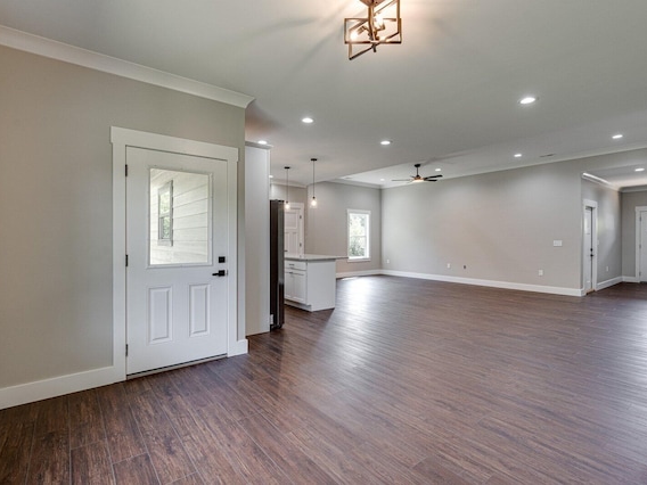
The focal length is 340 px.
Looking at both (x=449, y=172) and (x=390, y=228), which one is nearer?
(x=449, y=172)

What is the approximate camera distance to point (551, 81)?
3.30 metres

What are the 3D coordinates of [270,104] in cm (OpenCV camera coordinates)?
(-61, -161, 397)

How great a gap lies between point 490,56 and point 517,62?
0.99 ft

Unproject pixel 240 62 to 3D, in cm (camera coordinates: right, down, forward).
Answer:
(-72, -159, 301)

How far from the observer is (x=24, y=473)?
1.92 metres

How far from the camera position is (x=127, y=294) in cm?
309

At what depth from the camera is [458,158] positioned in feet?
23.6

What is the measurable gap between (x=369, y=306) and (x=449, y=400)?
3.57 meters

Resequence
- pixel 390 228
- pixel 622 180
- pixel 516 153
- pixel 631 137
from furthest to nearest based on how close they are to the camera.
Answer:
pixel 390 228 > pixel 622 180 > pixel 516 153 > pixel 631 137

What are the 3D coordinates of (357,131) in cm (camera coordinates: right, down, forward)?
(50, -163, 497)

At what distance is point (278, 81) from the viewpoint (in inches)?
133

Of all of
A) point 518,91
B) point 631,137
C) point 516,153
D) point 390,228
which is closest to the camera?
point 518,91

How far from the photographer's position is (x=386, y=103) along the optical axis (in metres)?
3.91

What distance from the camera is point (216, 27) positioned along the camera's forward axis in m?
2.54

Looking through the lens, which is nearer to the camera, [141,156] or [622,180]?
[141,156]

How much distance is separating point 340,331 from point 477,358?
1770 millimetres

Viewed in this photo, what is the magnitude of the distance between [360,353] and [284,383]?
106cm

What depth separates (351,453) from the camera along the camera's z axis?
2.03 m

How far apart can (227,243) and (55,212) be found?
143cm

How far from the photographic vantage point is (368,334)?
14.8 feet

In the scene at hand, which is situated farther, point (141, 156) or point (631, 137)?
point (631, 137)

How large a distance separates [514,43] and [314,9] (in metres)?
1.63
